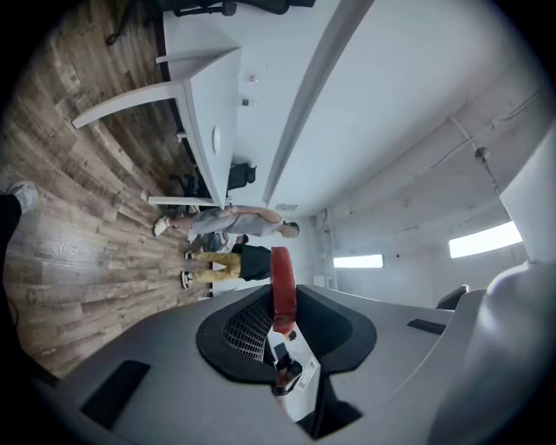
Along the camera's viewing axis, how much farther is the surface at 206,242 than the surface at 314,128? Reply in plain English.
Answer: Depth difference is 1.36 m.
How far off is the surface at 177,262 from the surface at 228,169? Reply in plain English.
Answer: 1.41 m or so.
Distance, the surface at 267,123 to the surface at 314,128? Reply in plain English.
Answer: I get 0.54 m.
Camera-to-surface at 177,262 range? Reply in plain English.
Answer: Around 1.47 m.
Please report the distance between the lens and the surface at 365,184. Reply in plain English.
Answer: It's roughly 2.12 m from the lens.
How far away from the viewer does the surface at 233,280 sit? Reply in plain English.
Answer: Roughly 3.08 m.
